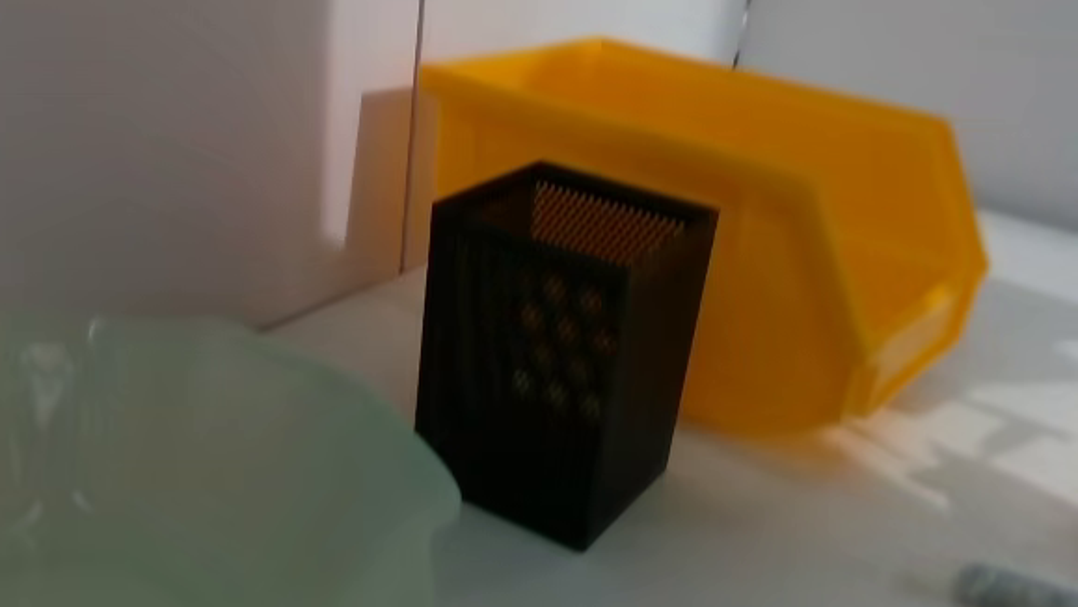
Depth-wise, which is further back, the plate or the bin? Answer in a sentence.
Depth comparison of the plate and the bin: the farther is the bin.
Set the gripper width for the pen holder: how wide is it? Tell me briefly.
Width-wise, the pen holder comes in at 3.8 inches.
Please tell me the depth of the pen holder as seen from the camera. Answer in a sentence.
By my estimate, the pen holder is 13.8 inches from the camera.
